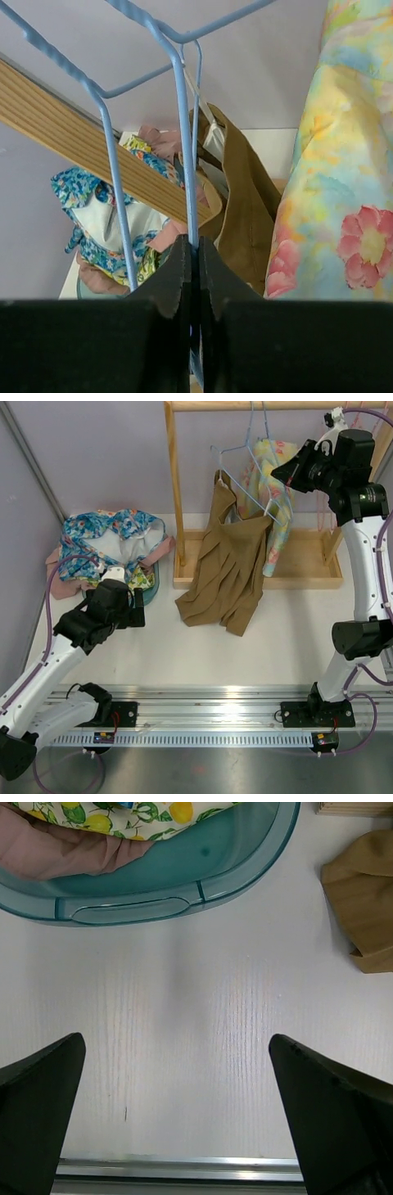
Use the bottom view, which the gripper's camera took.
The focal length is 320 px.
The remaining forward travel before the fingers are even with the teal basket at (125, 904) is 4.4 inches.
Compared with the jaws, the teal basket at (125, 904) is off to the left.
